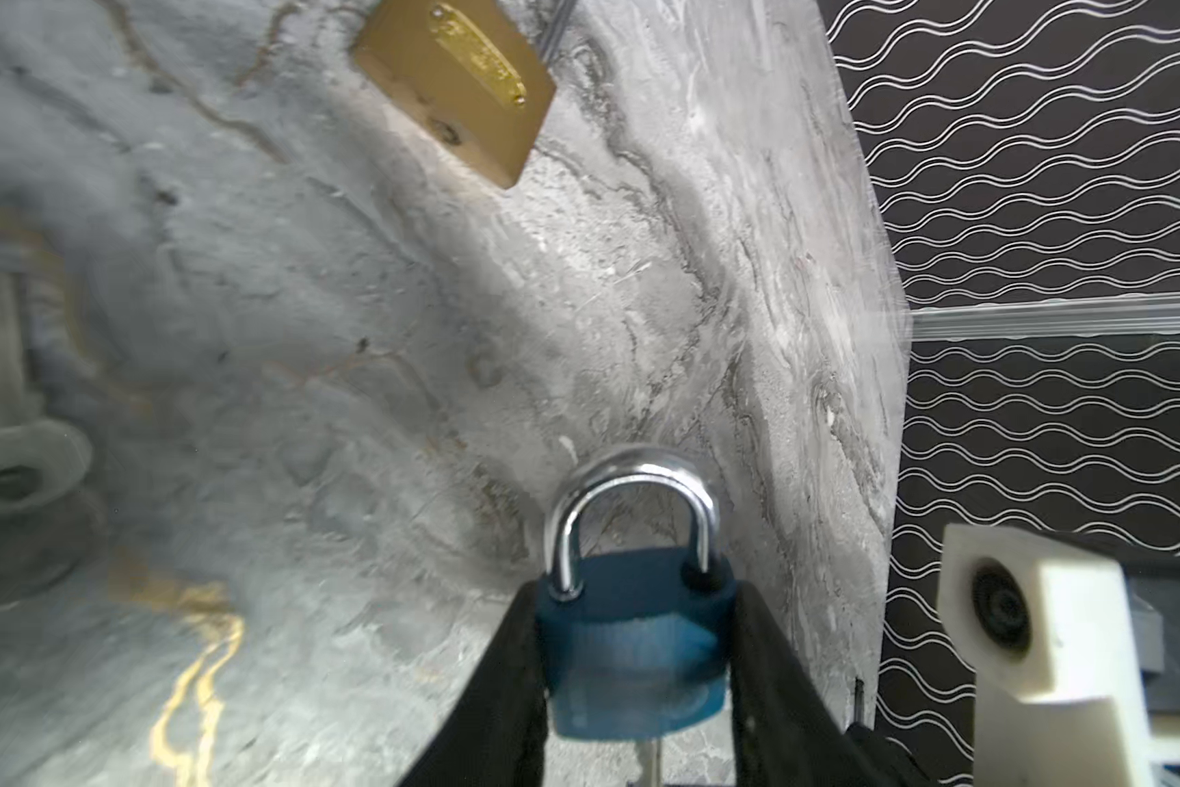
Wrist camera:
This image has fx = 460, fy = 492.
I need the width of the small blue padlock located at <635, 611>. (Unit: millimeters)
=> 37
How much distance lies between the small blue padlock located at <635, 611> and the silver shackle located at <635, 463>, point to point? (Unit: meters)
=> 0.024
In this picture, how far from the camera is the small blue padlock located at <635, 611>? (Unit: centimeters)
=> 8.0
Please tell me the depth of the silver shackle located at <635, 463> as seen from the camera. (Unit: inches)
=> 3.1
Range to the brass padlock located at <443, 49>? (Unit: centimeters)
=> 14.1
